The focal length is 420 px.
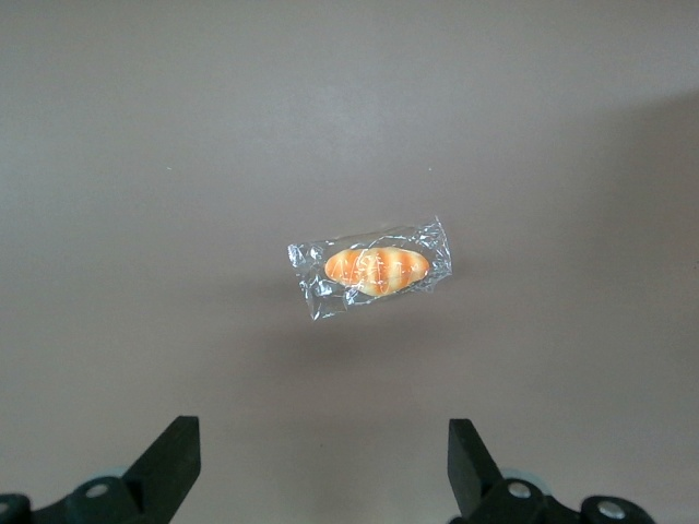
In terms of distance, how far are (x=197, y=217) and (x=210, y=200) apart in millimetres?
29

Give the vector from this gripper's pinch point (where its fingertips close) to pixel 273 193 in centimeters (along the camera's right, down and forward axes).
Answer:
(-9.1, -14.9, 38.8)

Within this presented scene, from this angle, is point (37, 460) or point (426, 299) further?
point (37, 460)

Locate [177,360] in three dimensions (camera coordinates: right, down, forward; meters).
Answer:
(-0.245, 0.130, 0.590)

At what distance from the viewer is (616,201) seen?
555 mm

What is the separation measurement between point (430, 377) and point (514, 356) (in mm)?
121

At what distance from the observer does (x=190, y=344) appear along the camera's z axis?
586 mm

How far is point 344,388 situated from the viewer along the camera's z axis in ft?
1.957

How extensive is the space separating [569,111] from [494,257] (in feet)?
0.674

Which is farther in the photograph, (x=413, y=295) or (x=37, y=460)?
(x=37, y=460)

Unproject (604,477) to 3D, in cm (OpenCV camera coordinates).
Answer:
(37.2, 31.0, 62.1)

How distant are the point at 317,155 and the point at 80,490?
1.594ft

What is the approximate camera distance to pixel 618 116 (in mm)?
536

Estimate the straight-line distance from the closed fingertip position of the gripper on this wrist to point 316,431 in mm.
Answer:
483

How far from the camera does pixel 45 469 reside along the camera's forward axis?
2.037 feet

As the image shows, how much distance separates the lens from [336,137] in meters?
0.540

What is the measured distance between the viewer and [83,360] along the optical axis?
1.937 feet

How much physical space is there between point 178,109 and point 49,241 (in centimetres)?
24.9

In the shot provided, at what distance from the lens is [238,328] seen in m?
0.582

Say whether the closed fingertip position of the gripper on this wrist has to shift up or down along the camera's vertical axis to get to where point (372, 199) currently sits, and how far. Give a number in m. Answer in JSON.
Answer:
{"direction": "up", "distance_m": 0.142}

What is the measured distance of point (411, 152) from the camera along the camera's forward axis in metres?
0.544

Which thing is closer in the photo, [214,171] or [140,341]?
[214,171]

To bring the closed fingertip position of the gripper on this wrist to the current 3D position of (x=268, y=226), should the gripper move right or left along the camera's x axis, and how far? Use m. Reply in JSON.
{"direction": "left", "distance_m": 0.099}

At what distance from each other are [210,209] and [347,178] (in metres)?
0.185

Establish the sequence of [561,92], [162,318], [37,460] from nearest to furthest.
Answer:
[561,92], [162,318], [37,460]

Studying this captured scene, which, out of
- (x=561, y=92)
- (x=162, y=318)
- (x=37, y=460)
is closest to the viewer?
(x=561, y=92)

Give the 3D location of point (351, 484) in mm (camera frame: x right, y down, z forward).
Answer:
(-2, 320, 623)
